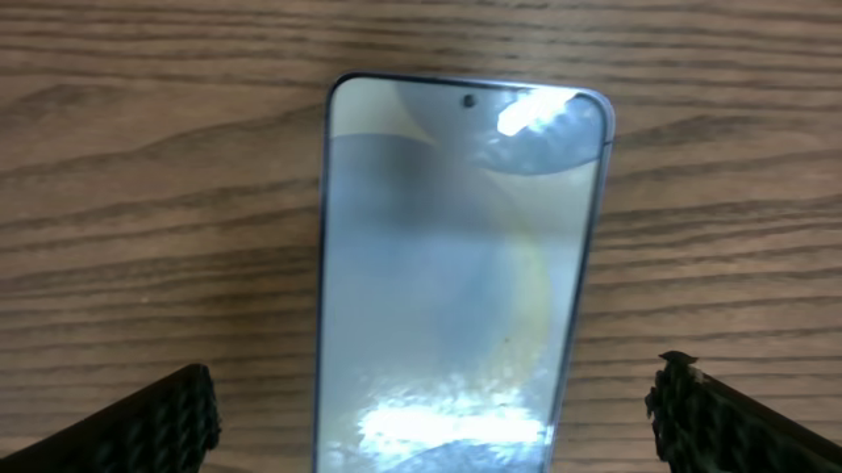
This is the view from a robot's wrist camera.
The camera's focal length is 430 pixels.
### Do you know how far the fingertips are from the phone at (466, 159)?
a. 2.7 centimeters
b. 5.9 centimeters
b. 5.9 centimeters

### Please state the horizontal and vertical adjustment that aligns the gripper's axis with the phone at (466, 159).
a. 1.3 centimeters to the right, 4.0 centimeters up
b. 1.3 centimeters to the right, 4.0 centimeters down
a. 1.3 centimeters to the right, 4.0 centimeters up

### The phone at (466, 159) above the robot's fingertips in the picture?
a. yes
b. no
a. yes

